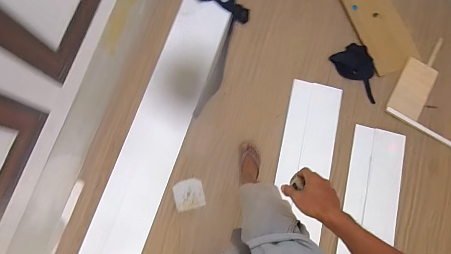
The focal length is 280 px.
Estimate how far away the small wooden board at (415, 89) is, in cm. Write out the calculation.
Edge pixels: (424, 63), (402, 114)
Actual span ≈ 29.2 cm
Span in pixels = √((424 - 402)² + (114 - 63)²) = 56 px
Distance = focal length × actual span / span in pixels = 280 × 29.2 / 56 = 146.0 cm
